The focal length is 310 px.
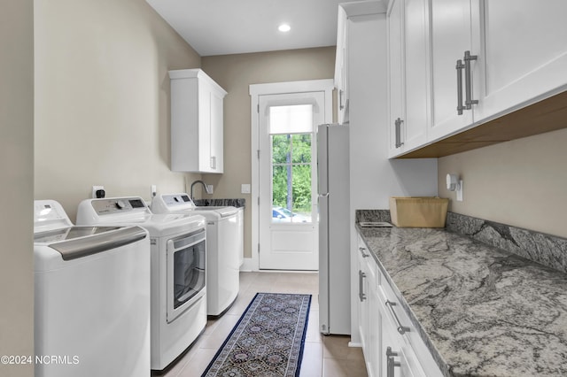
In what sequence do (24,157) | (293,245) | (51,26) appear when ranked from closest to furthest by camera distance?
(24,157)
(51,26)
(293,245)

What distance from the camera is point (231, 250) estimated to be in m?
2.86

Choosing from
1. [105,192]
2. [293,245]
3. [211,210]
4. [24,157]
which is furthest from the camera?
[293,245]

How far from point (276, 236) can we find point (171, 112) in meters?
1.97

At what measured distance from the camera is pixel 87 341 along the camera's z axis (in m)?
1.23

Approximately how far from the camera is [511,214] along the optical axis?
1254mm

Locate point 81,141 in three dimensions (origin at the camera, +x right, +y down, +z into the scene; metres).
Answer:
(-1.36, -0.32, 2.08)

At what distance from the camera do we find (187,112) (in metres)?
3.30

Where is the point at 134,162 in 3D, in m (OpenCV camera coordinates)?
(-1.28, -0.22, 2.66)

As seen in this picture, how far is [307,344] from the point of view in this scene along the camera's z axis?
7.16 feet

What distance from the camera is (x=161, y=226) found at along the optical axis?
189cm

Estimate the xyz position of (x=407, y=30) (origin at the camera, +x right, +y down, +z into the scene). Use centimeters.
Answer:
(63, -80, 157)

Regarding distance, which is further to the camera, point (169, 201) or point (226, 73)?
point (226, 73)

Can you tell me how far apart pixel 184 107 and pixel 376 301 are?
2794mm

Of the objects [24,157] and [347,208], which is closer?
[24,157]

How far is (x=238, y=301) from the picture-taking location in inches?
119

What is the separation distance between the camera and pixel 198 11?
3100 mm

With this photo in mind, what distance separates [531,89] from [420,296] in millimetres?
526

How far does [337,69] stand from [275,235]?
2152 millimetres

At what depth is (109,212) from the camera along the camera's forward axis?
2.15m

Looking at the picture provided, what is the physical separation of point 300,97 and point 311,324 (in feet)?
8.87

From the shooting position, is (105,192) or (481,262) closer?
(481,262)

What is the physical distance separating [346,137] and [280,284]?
200 centimetres
